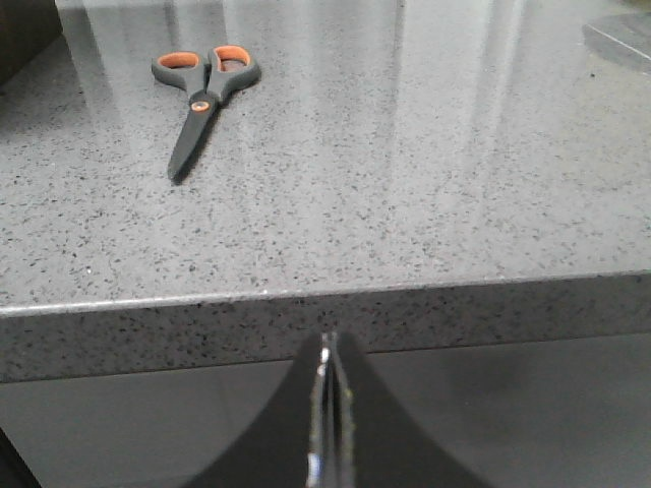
The distance from the fingertips to the scissors is 12.0 inches.
